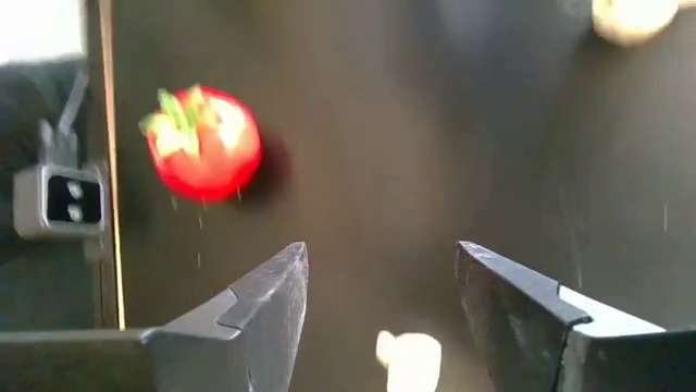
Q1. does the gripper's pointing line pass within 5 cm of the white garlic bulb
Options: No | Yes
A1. No

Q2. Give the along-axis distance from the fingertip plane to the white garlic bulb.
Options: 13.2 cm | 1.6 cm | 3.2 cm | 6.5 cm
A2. 6.5 cm

